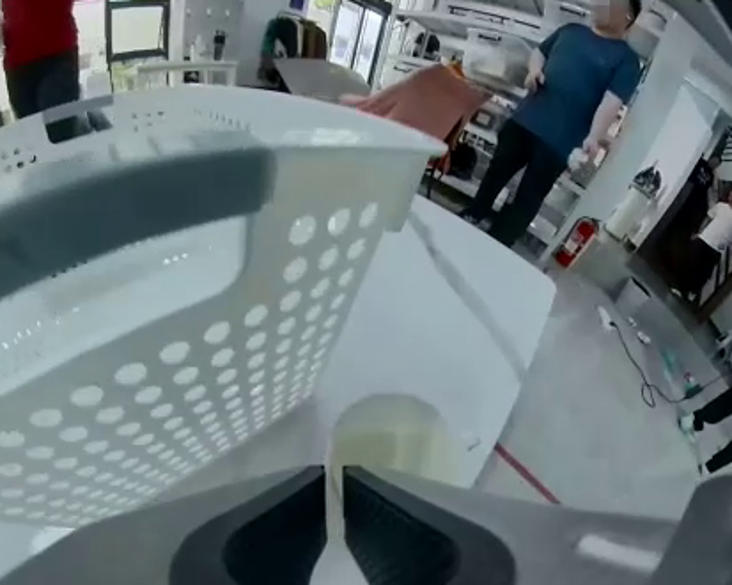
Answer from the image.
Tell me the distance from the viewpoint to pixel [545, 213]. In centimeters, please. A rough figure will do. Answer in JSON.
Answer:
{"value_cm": 220}
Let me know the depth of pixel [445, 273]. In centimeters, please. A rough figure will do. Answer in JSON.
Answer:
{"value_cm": 46}
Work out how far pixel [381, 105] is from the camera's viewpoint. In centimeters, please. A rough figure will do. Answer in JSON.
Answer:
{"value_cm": 129}
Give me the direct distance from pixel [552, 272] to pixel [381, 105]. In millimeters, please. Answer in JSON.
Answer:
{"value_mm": 1627}
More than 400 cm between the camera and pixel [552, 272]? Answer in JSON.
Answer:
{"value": false}
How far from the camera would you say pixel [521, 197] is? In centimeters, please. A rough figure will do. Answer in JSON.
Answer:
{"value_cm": 146}
